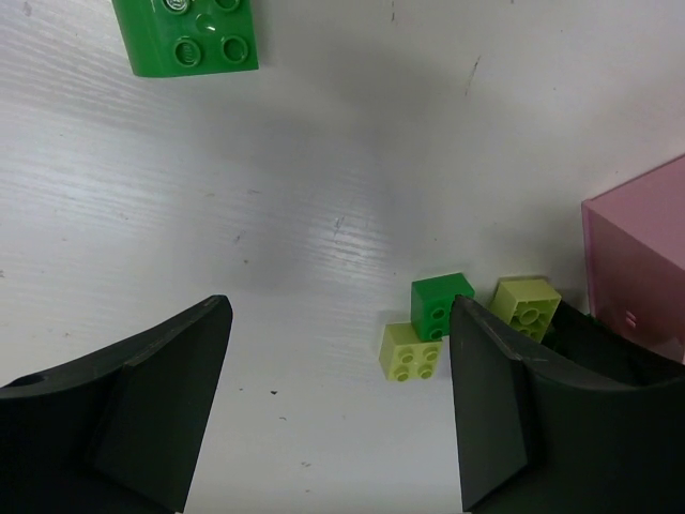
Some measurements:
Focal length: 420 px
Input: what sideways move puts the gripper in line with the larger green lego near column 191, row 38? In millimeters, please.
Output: Left: 46 mm
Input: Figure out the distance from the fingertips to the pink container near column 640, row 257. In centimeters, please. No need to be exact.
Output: 18 cm
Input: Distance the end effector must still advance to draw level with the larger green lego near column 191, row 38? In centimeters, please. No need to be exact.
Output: 7 cm
